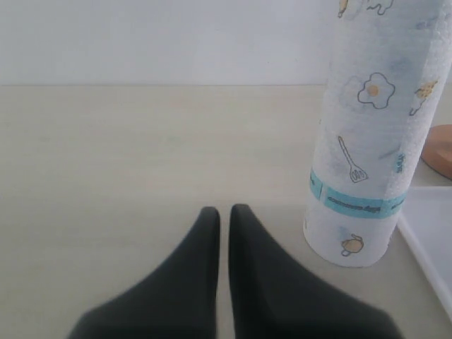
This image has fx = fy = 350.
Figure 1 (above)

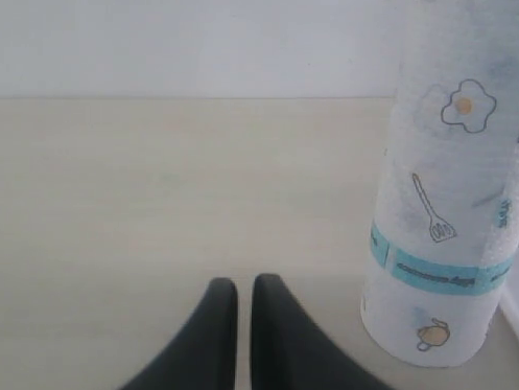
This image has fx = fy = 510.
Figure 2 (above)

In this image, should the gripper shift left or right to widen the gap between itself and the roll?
left
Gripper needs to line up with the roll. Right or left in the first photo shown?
right
